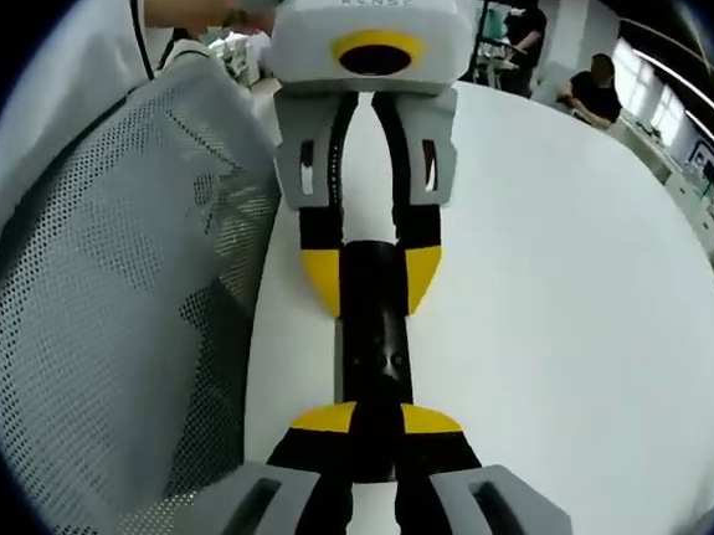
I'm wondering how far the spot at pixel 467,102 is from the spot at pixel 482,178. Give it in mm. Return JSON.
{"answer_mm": 303}
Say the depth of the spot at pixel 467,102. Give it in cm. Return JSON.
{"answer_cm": 43}
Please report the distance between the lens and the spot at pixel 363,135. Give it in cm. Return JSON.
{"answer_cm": 31}
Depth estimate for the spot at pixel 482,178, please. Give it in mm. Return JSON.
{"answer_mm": 260}
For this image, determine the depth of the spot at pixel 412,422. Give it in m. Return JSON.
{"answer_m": 0.09}
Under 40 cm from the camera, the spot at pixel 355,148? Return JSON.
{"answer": true}
